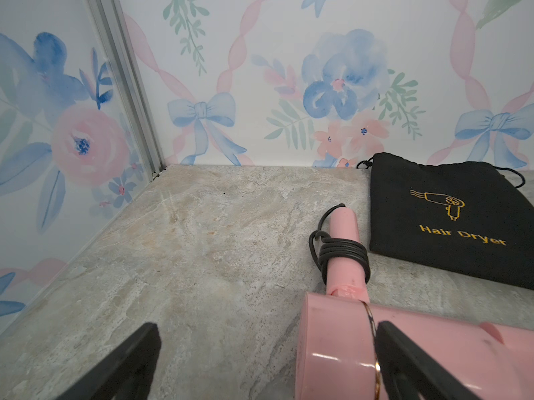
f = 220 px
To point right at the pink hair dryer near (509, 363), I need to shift 135mm to the right and 42mm down.
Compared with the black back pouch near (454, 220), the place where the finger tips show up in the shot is lower.
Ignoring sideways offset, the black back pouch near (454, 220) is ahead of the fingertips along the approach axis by 196mm.
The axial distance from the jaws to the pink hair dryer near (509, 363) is 11mm.
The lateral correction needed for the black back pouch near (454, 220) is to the right.
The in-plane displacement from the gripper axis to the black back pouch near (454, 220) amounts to 250mm to the right and 66mm down.
